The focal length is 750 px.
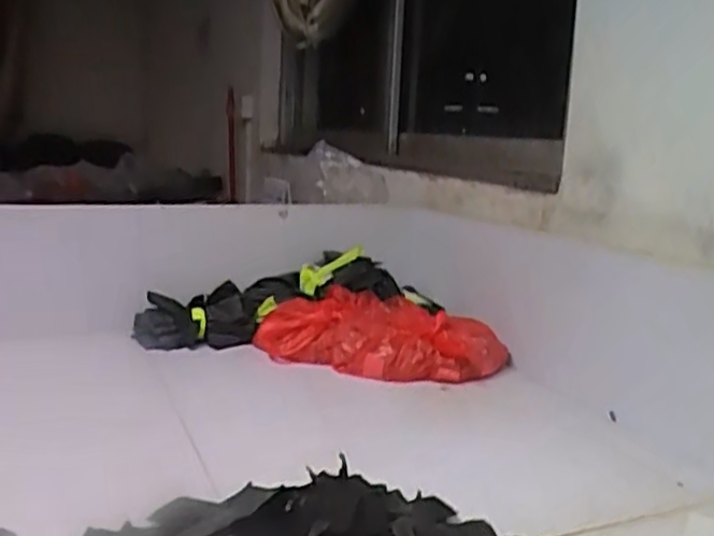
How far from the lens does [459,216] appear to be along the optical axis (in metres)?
1.528

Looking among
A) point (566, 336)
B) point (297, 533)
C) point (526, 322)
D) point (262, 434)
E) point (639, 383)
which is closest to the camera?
point (297, 533)

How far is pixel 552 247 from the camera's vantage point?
1273mm

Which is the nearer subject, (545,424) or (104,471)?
(545,424)

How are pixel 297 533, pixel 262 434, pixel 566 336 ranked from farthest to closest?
pixel 262 434 > pixel 566 336 > pixel 297 533

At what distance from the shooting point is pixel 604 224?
1.159m

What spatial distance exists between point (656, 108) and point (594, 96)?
11.5 centimetres

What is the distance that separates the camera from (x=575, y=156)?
119.2 centimetres

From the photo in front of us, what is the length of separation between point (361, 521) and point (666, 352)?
0.583 m

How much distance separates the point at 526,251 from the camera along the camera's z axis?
1330mm

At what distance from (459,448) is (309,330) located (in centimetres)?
32.7

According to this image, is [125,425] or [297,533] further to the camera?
[125,425]

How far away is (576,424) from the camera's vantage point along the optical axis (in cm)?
110.2

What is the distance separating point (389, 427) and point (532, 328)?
0.984ft

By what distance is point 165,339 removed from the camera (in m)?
1.396

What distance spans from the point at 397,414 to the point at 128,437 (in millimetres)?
569

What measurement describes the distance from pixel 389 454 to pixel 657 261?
559mm

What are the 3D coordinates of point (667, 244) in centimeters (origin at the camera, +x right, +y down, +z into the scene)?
(44.0, -3.3, 106.0)

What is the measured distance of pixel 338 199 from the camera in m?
1.666

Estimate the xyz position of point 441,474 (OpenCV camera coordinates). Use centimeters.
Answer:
(13.6, 33.1, 120.1)

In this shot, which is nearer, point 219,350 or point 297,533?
point 297,533

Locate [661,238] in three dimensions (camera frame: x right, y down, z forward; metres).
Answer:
(0.437, -0.042, 1.072)

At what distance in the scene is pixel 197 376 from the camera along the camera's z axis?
4.722 feet
